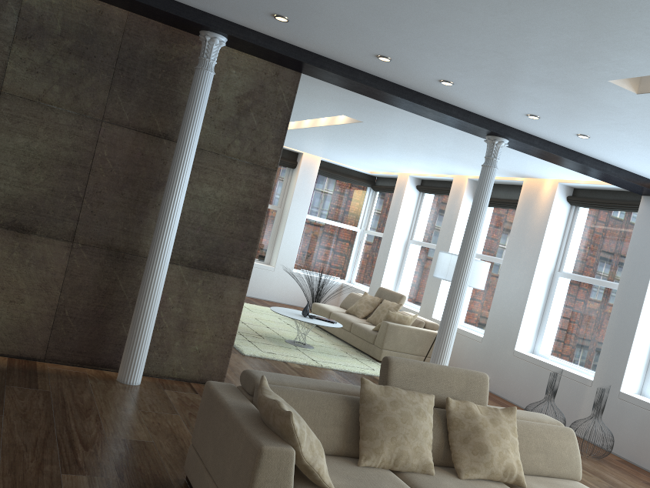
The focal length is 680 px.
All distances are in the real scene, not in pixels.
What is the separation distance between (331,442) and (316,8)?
2767 millimetres

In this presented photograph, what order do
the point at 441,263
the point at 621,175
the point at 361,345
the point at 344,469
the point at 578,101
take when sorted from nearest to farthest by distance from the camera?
the point at 344,469, the point at 578,101, the point at 621,175, the point at 441,263, the point at 361,345

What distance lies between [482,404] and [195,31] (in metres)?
3.63

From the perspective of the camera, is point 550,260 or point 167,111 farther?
point 550,260

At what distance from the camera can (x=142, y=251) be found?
572cm

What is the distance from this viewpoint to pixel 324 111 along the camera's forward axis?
831 cm

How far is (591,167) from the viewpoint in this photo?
7.03m

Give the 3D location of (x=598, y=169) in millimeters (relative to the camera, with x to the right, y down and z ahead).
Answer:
(2819, -766, 7068)

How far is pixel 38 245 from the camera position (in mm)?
5381

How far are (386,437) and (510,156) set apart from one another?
5.22m

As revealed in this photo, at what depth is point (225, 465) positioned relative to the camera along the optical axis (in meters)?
3.33

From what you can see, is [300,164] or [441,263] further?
[300,164]

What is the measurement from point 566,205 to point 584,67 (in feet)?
17.1

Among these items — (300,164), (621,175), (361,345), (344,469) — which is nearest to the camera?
(344,469)

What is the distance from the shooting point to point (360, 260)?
14.4m

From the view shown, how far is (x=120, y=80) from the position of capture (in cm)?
549

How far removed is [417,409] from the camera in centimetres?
392

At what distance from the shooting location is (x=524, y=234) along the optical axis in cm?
955

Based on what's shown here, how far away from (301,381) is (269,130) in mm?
2771

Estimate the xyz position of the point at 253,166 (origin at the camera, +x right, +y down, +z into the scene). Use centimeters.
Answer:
(-63, -68, 602)

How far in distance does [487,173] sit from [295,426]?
4284 mm

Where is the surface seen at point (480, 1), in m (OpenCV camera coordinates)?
(0.84, -1.32, 3.72)
